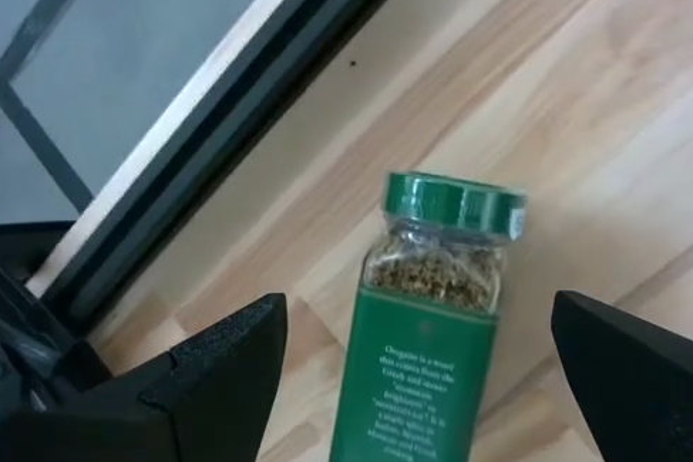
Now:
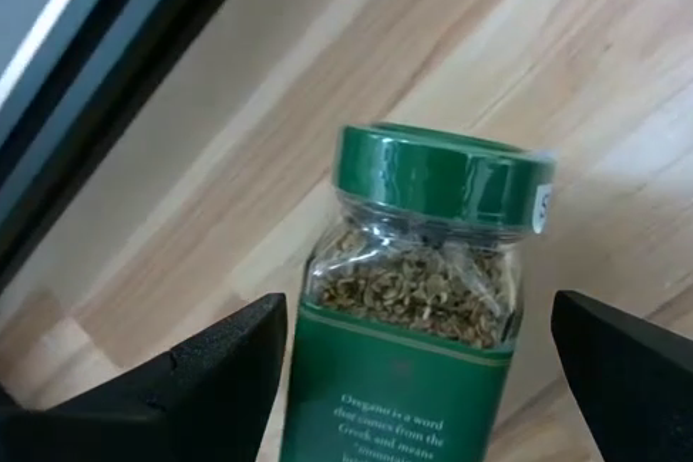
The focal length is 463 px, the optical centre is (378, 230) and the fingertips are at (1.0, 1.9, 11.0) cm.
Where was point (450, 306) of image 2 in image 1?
[458, 289]
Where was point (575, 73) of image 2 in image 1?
[545, 140]
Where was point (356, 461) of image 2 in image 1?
[394, 395]
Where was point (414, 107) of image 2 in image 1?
[435, 162]
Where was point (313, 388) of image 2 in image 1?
[366, 343]
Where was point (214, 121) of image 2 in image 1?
[294, 171]
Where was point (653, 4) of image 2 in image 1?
[594, 96]
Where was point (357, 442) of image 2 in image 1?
[395, 381]
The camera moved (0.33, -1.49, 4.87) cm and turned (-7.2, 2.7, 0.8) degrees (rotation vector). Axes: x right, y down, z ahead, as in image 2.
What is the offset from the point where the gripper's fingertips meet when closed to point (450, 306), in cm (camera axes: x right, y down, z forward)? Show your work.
Match in image 1: (458, 289)
Lens distortion: small
With the camera's turn undone = (458, 289) rotated by (7.2, -2.7, -0.8) degrees = (436, 229)
Parallax in y = 229 - 306 = -77 px
Pixels from centre = 229 - 230 = -1 px
Depth = (focal length * move down - pixels from centre * move ahead) / parallax = (463 * (-1.49) - (-1) * 4.87) / (-77) = (-689.87 - (-4.87)) / (-77) = -685 / (-77) = 8.9 cm
Right of the camera = (x - centre x) * depth / focal length = (450 - 378) * 8.9 / 463 = 1.4 cm
Down from the camera = (y - centre y) * depth / focal length = (306 - 230) * 8.9 / 463 = 1.5 cm
From the fingertips = (right, down, depth) - fingertips = (1.4, 1.5, 8.9) - (1.0, 1.9, 11.0) = (0.4, -0.4, -2.1) cm
Between the fingers? maybe
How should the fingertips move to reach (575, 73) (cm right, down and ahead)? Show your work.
Match in image 1: (545, 140)
Lens distortion: small
With the camera's turn undone = (545, 140) rotated by (7.2, -2.7, -0.8) degrees = (524, 77)
Parallax in x = 524 - 575 = -51 px
Pixels from centre = 524 - 378 = 146 px
Depth = (focal length * move right - pixels from centre * move ahead) / parallax = (463 * 0.33 - 146 * 4.87) / (-51) = (152.79 - 711.02) / (-51) = -558.23 / (-51) = 10.9 cm
Right of the camera = (x - centre x) * depth / focal length = (575 - 378) * 10.9 / 463 = 4.6 cm
Down from the camera = (y - centre y) * depth / focal length = (73 - 230) * 10.9 / 463 = -3.7 cm
From the fingertips = (right, down, depth) - fingertips = (4.6, -3.7, 10.9) - (1.0, 1.9, 11.0) = (3.6, -5.6, -0.1) cm
Between the fingers? no
